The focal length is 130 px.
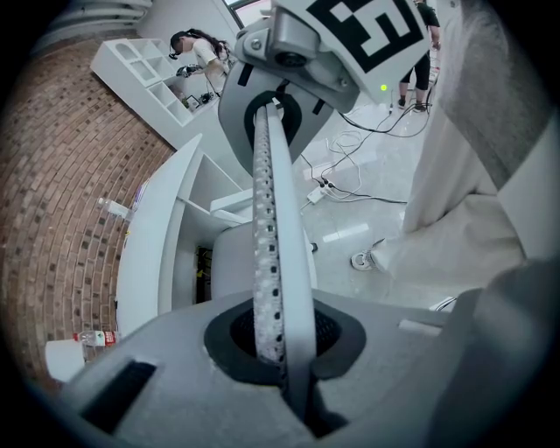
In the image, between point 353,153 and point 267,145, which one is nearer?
point 267,145

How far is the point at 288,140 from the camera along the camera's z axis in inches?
4.55

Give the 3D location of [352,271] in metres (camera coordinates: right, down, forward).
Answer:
(0.438, 0.309, 0.722)

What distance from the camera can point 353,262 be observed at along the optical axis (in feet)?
2.34

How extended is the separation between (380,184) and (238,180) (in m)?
1.37

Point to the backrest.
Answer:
(238, 267)

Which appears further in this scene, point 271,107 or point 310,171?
point 310,171

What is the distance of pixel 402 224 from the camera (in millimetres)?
694

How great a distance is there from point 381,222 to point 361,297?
49.7 centimetres

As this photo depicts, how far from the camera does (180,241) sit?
76.0 cm

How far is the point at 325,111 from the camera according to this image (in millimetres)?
95

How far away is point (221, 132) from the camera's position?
1.05 metres

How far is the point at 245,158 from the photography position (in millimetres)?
117

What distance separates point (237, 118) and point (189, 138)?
144.0 cm

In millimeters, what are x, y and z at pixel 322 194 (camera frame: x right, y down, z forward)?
(318, -201, 966)

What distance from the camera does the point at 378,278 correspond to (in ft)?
2.12

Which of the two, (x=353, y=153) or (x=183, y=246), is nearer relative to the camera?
(x=183, y=246)

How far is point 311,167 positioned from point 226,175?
742 mm
